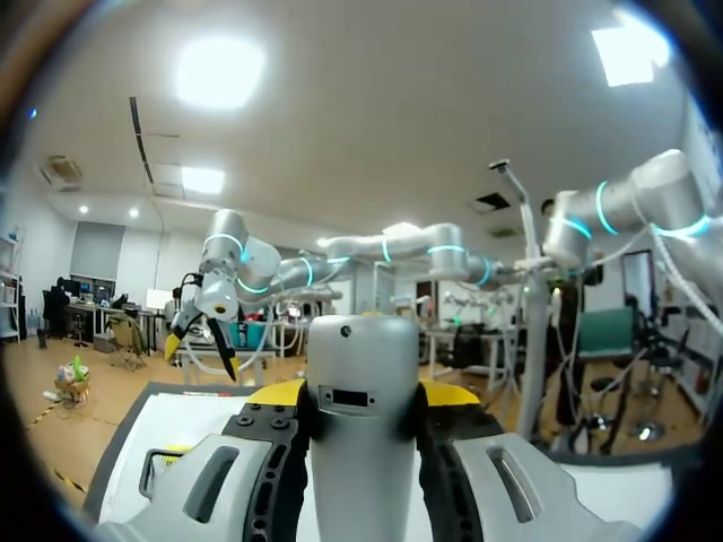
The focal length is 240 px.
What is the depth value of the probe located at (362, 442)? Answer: 7.7 centimeters
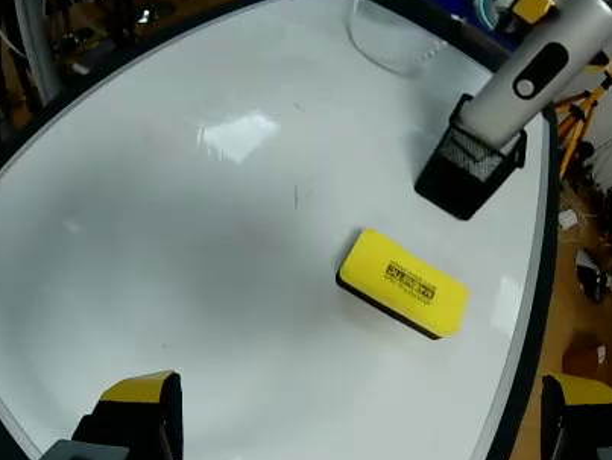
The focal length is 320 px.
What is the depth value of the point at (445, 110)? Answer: 41.3 centimeters
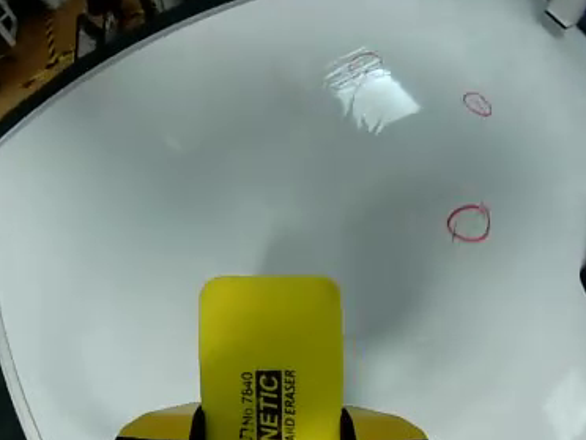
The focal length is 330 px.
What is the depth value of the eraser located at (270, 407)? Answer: 8.7 centimeters
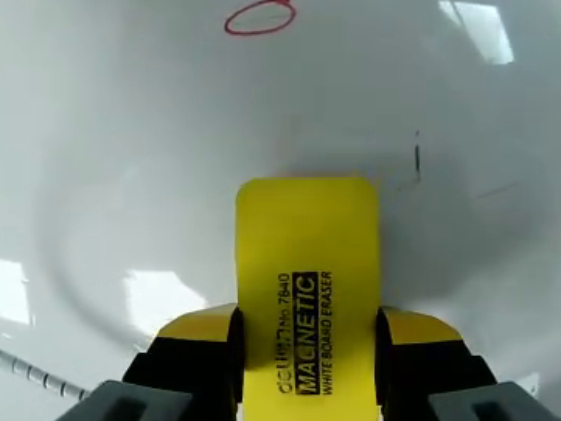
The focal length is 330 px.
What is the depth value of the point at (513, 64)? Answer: 13.2 centimeters
